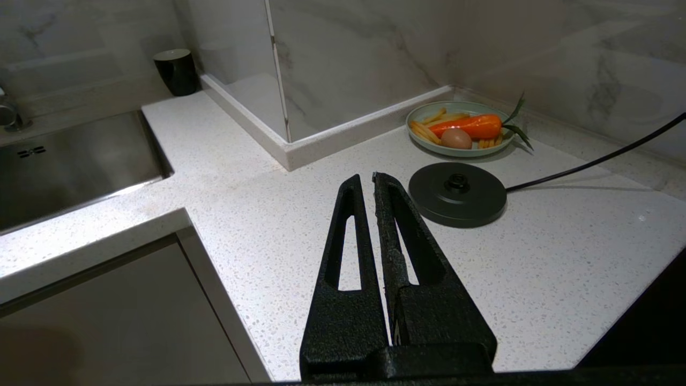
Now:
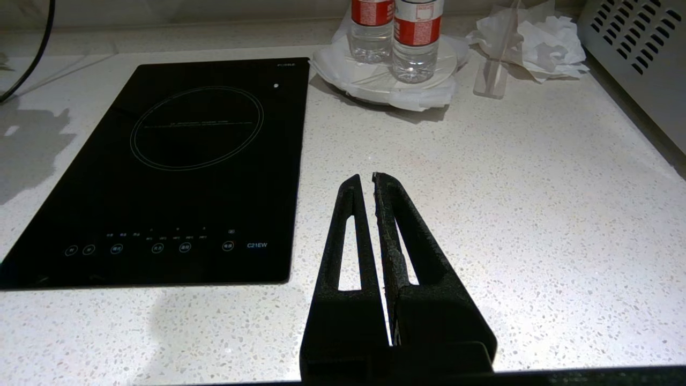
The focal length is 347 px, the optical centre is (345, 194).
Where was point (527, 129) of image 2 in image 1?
[549, 163]
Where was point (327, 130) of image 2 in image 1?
[380, 167]
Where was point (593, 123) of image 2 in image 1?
hidden
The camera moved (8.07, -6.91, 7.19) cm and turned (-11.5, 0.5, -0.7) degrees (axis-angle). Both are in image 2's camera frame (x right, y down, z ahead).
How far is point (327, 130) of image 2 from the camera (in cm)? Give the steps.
In image 1: (380, 167)
Lens distortion: small
Without the rotation = (380, 167) rotated by (11.5, -0.5, 0.7) degrees = (379, 95)
Parallax in x = 379 - 327 = 52 px
Pixels from centre = 379 - 345 = 34 px
Depth = (focal length · move right - pixels from centre · move ahead) / parallax = (347 · 8.07 - 34 · 7.19) / 52 = (2800.29 - 244.46) / 52 = 2555.83 / 52 = 49.2 cm
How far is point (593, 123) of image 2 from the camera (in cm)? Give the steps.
In image 1: hidden, so can't triangulate
Estimated depth ≈ 48.4 cm
